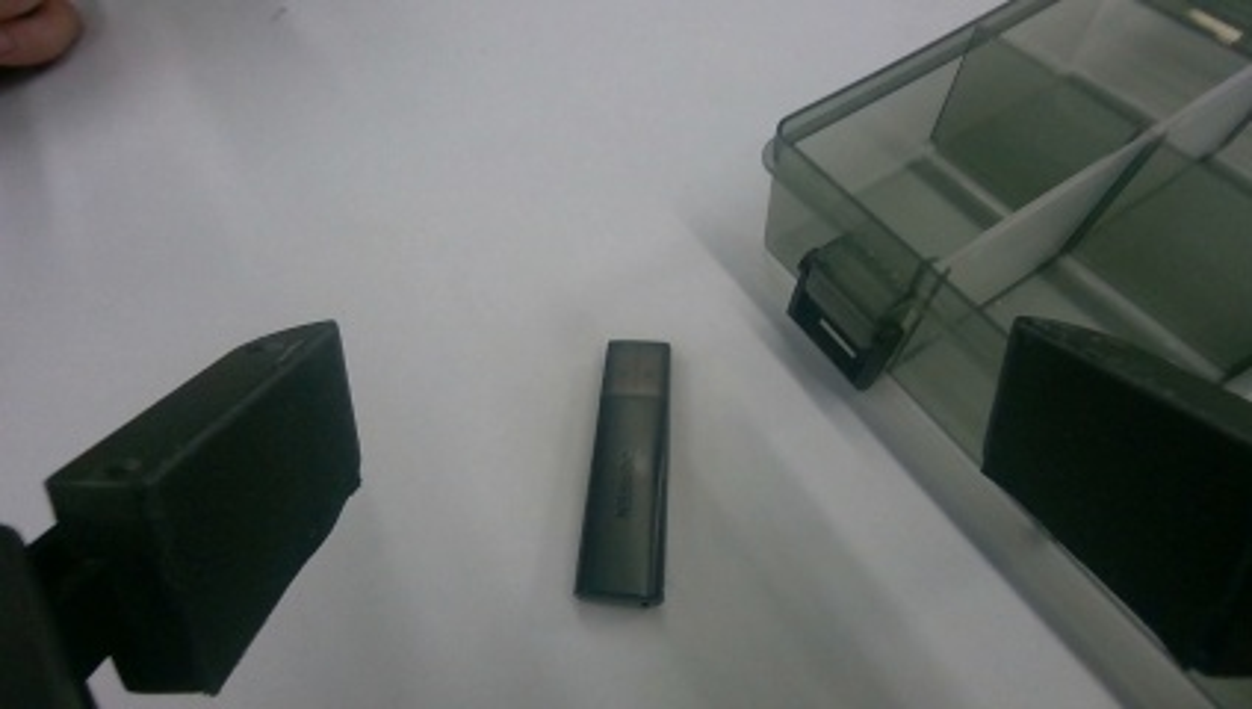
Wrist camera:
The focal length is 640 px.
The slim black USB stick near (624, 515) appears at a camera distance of 137 mm.
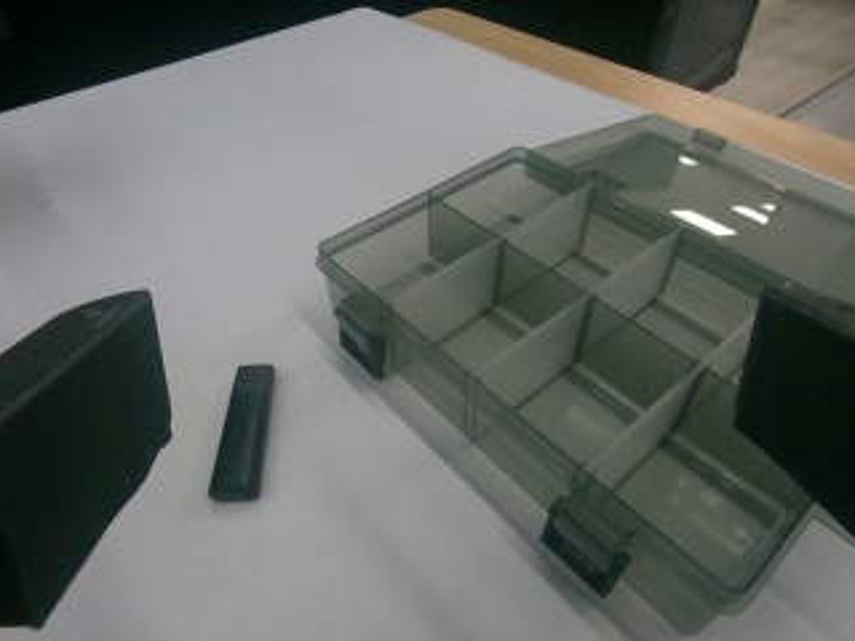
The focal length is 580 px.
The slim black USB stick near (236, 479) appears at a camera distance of 211 mm.
